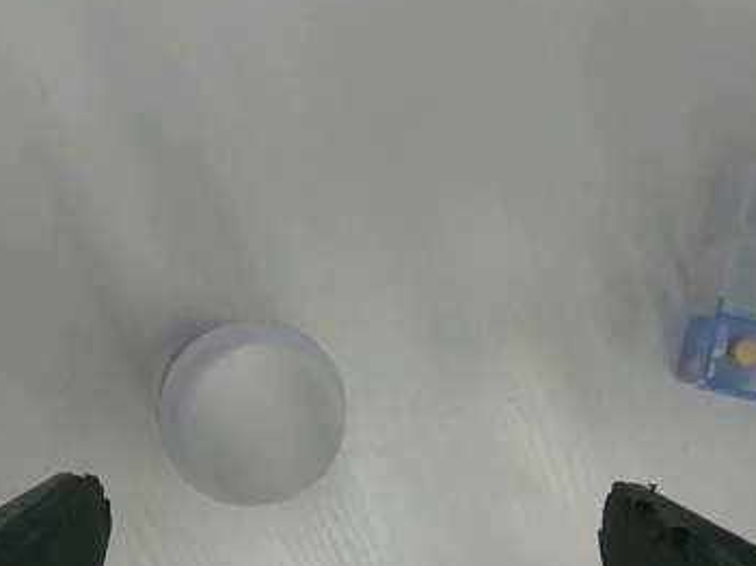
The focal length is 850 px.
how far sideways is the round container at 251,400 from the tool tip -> Left 25mm.
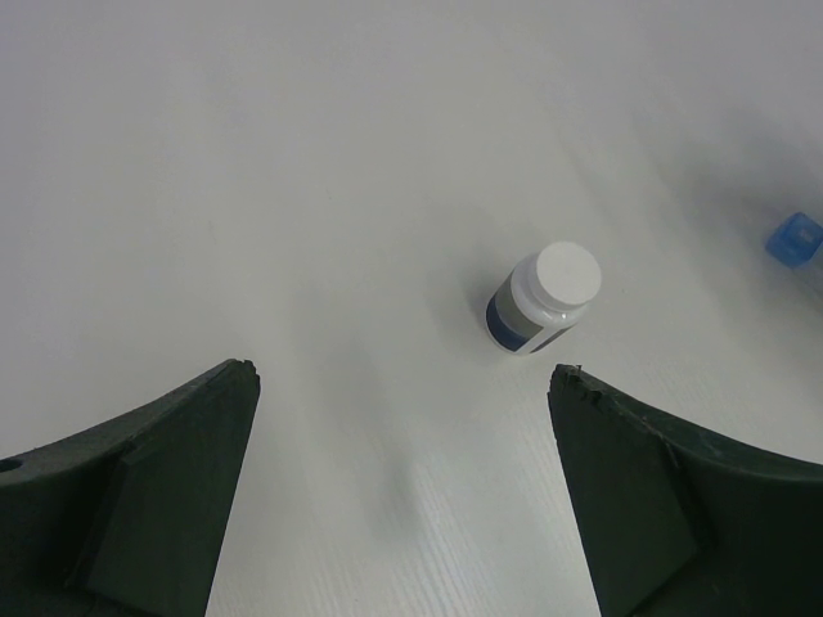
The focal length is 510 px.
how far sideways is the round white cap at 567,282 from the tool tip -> Right 89mm.
